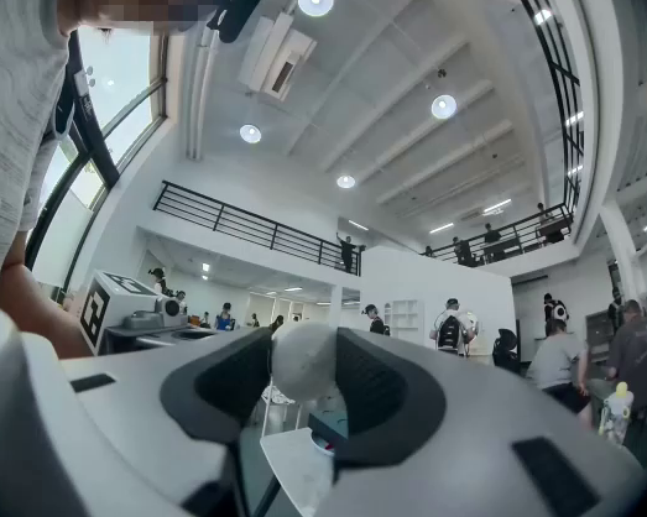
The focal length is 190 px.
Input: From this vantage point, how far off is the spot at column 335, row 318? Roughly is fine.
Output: 550 cm
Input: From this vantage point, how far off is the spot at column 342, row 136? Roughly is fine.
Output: 469 cm
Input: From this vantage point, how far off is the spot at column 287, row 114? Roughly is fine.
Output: 393 cm
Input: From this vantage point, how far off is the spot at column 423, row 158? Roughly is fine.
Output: 500 cm
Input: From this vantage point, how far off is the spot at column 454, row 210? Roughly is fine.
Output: 675 cm
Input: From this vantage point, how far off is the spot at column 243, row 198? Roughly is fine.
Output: 467 cm
